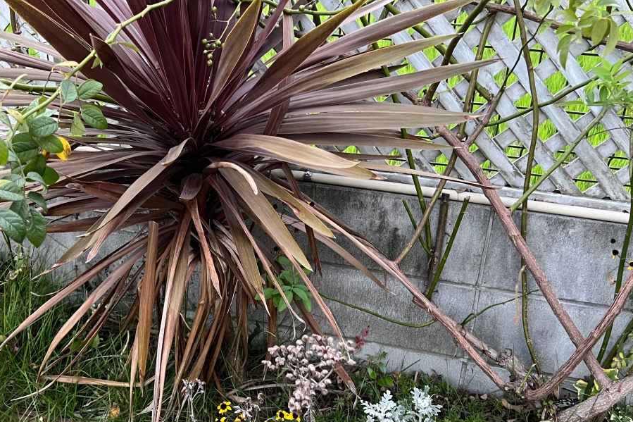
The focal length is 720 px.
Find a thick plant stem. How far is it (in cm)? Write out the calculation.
Location: (522, 251)
Endpoints: (441, 126), (605, 382)
Span in pixels = √((605 - 441)² + (382 - 126)²) = 304 px
Real span ≈ 59.1 cm
Distance from the camera = focal length × real span / span in pixels = 720 × 59.1 / 304 = 140.0 cm
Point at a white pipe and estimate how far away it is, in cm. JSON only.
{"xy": [483, 200], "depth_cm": 149.5}
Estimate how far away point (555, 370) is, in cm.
156.2
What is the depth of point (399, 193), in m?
1.535
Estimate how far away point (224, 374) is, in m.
1.569
